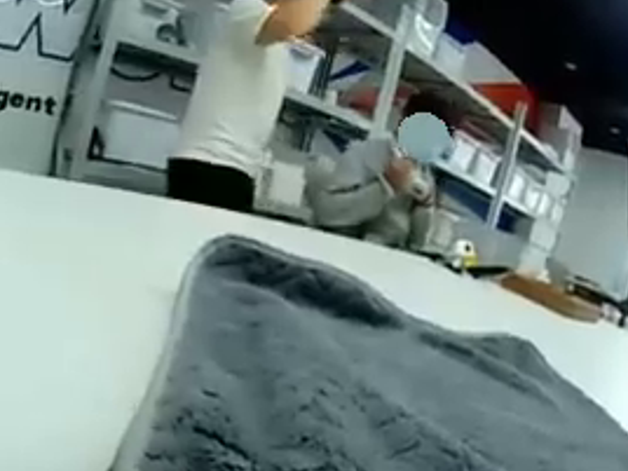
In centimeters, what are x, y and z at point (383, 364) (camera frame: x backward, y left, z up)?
(-30.5, -4.5, -8.0)

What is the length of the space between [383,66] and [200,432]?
3.445 meters

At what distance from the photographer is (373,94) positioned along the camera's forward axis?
3312mm

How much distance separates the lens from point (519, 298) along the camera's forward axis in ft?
4.170

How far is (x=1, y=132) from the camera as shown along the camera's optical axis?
209.5cm

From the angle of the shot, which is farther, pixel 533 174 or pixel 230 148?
pixel 533 174

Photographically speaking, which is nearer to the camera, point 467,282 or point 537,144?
point 467,282

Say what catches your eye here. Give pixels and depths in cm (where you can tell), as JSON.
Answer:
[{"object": "grey towel", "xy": [422, 427]}, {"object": "person", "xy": [247, 87], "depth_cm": 165.8}]

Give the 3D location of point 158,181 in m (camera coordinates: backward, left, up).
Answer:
(-2.221, 0.717, 0.261)

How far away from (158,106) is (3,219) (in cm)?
237.2

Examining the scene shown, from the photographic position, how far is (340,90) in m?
3.295

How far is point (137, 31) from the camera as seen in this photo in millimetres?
1914

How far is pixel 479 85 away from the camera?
445.4cm

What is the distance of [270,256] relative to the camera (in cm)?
38.7

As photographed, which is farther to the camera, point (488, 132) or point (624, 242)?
point (624, 242)

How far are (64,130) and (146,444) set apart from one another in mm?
2519

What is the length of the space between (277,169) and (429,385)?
100.25 inches

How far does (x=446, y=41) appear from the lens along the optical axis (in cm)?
312.1
